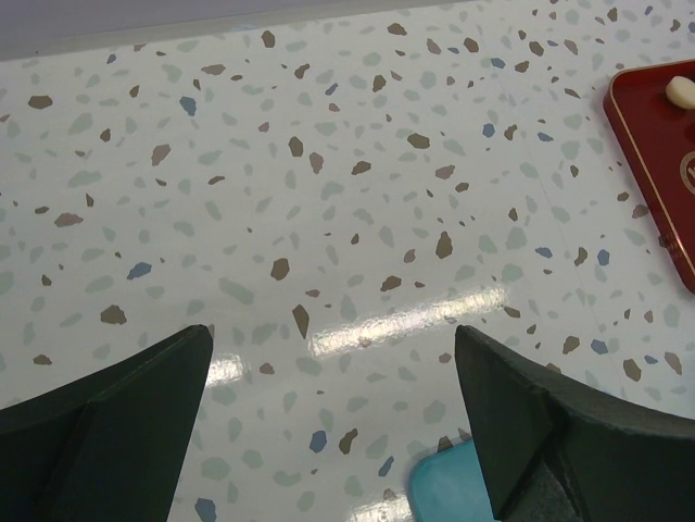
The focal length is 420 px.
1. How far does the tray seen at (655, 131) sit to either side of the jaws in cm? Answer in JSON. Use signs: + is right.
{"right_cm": 31.3}
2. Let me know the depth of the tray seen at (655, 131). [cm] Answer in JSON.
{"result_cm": 42.1}
